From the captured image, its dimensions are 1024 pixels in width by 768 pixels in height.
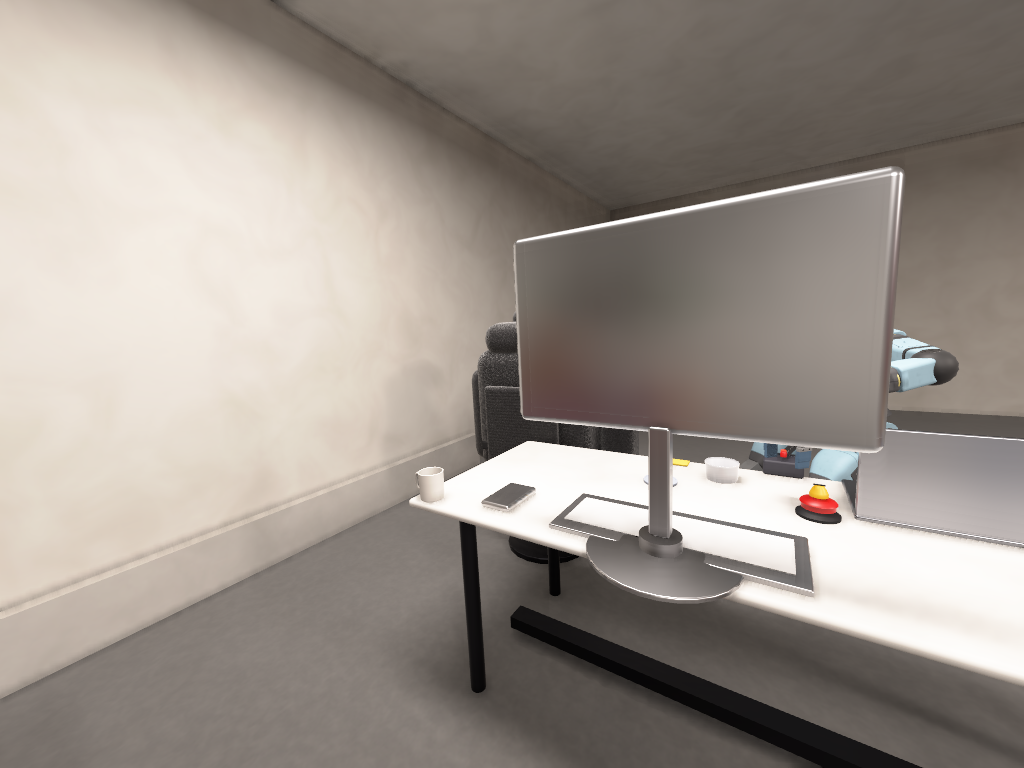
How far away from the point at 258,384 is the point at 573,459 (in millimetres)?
1840

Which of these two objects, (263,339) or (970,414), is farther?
(970,414)

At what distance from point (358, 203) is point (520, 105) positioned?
1.767 meters

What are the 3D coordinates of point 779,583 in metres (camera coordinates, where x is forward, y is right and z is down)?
(0.825, 0.552, 0.412)

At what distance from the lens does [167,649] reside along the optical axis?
170.7cm

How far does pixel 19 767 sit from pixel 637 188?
22.674 ft

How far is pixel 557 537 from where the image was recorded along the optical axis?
1.074 metres

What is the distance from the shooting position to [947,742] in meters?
1.187

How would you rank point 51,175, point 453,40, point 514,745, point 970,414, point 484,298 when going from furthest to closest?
point 970,414 > point 484,298 > point 453,40 > point 51,175 > point 514,745

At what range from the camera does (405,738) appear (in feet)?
4.199

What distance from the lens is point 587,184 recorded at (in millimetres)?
5495

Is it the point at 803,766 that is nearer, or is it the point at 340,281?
the point at 803,766

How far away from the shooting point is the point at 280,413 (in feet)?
7.856

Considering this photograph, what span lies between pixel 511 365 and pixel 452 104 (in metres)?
2.663

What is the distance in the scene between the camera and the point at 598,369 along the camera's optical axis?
98.7 cm

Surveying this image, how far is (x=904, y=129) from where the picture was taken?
4.306m

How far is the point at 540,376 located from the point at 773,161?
18.963ft

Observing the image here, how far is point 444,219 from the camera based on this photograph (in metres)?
3.494

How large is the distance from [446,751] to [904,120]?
6.394m

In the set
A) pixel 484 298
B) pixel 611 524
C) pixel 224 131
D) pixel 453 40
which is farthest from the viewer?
pixel 484 298

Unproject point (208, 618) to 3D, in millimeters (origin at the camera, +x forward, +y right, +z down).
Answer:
(1887, -1434, 1108)

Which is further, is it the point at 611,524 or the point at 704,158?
the point at 704,158

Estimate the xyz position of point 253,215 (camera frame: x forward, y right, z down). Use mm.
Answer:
(2237, -1447, -944)
